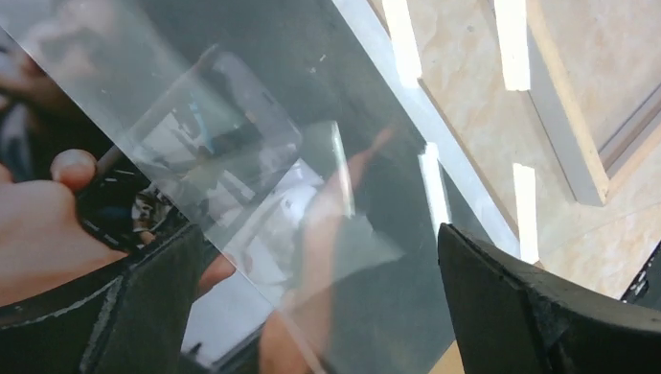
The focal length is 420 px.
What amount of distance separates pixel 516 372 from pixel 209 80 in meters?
0.175

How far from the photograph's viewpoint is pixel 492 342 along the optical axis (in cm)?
10.4

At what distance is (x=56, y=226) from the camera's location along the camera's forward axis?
18.2cm

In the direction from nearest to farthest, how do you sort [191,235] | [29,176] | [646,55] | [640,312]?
1. [640,312]
2. [191,235]
3. [29,176]
4. [646,55]

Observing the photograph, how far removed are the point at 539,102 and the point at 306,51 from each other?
18.3 cm

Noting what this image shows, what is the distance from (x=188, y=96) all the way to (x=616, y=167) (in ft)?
1.047

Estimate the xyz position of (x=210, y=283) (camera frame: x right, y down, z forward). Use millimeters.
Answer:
(-63, 50, 215)

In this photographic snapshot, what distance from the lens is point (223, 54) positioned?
202 millimetres

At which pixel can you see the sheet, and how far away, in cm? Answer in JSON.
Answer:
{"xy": [222, 132], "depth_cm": 20.7}

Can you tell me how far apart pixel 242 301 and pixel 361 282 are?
0.241 feet

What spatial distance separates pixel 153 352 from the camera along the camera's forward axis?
0.346 ft

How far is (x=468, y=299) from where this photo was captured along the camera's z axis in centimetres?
12.0

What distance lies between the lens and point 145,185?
195 millimetres

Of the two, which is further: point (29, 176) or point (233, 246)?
point (233, 246)

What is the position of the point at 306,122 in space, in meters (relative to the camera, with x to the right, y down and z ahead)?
(-0.014, -0.035, 0.226)

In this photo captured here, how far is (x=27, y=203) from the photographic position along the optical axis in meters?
0.176

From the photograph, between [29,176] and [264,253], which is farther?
[264,253]

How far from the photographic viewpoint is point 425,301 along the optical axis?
27.9 cm
